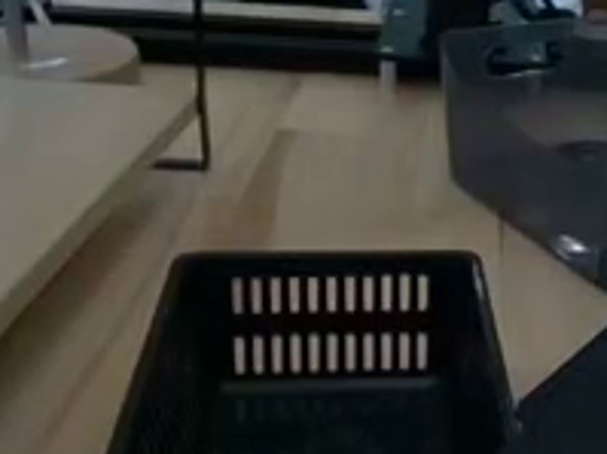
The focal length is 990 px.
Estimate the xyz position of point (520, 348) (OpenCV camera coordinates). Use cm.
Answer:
(9.3, 5.3, 41.8)

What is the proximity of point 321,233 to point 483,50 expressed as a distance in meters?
0.15

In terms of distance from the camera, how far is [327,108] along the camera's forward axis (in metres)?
0.70

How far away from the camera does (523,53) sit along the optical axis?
0.57m

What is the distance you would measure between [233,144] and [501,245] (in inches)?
7.88

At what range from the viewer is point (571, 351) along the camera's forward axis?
413 mm

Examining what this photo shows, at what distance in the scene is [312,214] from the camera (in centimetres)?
54.6

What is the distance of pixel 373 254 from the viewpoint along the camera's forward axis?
1.267ft

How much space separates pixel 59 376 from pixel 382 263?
5.25 inches

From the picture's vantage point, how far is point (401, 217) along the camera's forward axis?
539mm

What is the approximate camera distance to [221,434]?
0.38 meters

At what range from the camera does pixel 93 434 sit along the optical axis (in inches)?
15.14

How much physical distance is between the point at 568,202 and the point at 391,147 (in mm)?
171

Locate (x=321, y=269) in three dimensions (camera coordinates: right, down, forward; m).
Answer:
(0.009, 0.016, 0.386)

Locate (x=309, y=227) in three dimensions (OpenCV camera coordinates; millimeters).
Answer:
(6, 0, 531)

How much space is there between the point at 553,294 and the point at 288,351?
0.434 ft

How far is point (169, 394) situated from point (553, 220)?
232 millimetres

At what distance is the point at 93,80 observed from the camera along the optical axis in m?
0.69
